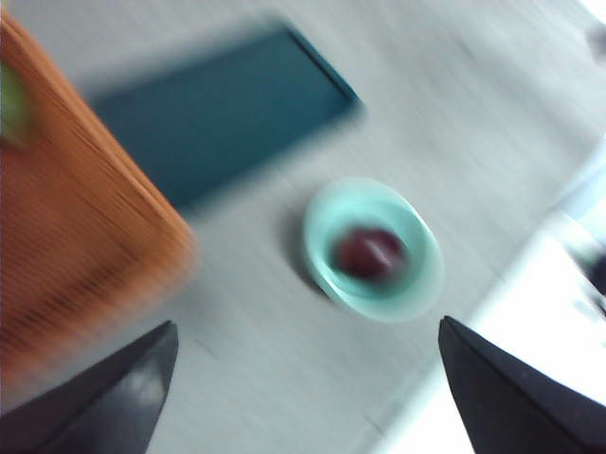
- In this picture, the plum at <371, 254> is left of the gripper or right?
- right
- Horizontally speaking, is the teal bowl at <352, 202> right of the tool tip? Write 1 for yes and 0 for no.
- 1
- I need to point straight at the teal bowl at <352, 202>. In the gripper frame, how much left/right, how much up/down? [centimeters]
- right: 4.0 cm and down: 5.3 cm
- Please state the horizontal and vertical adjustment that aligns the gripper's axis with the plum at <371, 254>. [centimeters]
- right: 5.4 cm and down: 8.7 cm
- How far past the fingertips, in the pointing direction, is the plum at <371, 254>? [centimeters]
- 24.7 cm
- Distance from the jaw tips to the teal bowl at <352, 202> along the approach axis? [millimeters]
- 296 mm
